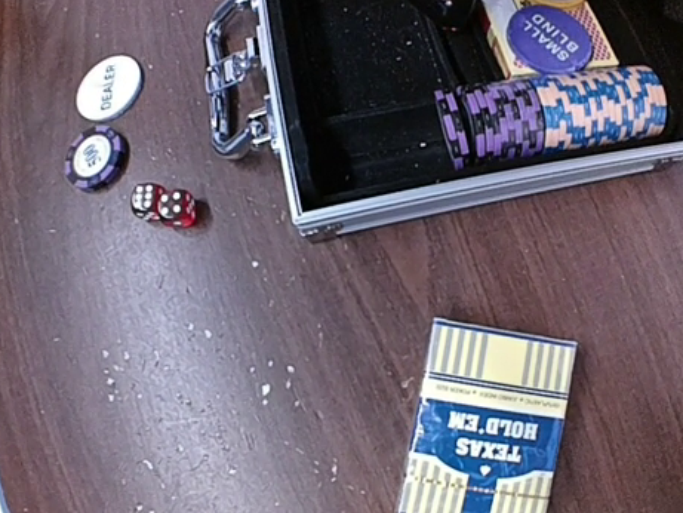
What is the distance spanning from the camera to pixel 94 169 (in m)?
0.266

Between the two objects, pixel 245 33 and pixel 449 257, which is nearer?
pixel 449 257

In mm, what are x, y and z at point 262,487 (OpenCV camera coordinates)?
(-39, 109, 221)

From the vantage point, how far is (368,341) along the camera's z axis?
0.233m

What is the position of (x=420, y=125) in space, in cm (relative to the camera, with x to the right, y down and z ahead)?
(3.9, -6.6, 24.4)

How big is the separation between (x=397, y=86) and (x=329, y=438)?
0.182 metres

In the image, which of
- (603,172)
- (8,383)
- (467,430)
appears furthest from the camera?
(8,383)

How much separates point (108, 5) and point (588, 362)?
383 millimetres

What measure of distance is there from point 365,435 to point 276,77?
0.577 feet

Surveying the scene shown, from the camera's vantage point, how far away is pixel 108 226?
0.264 metres

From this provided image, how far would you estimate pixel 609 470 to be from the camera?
203 mm

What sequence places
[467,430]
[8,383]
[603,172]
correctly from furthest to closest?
[8,383], [603,172], [467,430]

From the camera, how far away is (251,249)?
250 mm

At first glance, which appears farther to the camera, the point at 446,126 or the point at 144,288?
the point at 144,288

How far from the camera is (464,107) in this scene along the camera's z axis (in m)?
0.212

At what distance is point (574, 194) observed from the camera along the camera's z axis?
239 millimetres

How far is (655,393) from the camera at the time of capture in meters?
0.209

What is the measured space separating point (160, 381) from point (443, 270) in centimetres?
15.2

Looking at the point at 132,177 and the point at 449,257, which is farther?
the point at 132,177

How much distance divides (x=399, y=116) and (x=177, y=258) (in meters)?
0.134

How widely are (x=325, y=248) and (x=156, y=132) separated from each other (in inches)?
4.90

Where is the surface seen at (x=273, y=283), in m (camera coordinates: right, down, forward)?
(-0.033, 0.013, 0.245)

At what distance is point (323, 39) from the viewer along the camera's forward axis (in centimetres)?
27.1
